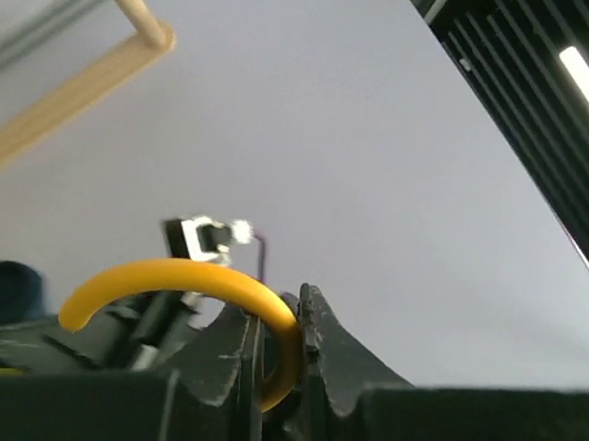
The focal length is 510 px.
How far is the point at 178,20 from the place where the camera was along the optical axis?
83.0 centimetres

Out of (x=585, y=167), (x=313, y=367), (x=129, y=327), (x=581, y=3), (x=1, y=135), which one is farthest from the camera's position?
(x=585, y=167)

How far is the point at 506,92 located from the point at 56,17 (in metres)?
2.601

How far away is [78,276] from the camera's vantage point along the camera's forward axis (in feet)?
2.656

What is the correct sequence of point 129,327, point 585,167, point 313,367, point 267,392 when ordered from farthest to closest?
point 585,167, point 129,327, point 267,392, point 313,367

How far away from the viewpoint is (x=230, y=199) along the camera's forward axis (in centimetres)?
81.6

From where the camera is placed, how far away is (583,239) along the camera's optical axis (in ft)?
9.644

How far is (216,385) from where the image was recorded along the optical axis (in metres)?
0.076

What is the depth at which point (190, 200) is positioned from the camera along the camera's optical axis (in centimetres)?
81.6

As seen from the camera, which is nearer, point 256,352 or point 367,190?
point 256,352

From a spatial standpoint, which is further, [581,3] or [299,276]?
[581,3]

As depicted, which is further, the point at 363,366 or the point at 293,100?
the point at 293,100

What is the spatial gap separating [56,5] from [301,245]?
0.546 meters

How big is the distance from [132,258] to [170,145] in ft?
0.630

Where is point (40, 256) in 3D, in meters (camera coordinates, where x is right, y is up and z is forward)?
(-0.410, -0.058, 0.811)

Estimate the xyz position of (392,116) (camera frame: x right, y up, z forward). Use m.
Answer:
(0.159, 0.169, 0.822)

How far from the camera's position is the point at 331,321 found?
0.373ft

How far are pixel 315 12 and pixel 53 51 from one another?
0.433 metres

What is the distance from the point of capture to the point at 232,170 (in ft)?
2.685

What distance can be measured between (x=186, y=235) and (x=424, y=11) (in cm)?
286.8

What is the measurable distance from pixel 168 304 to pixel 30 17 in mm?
672

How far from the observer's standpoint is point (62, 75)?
81.9 cm

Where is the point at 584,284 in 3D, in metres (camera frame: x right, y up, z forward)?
(0.466, -0.103, 0.806)
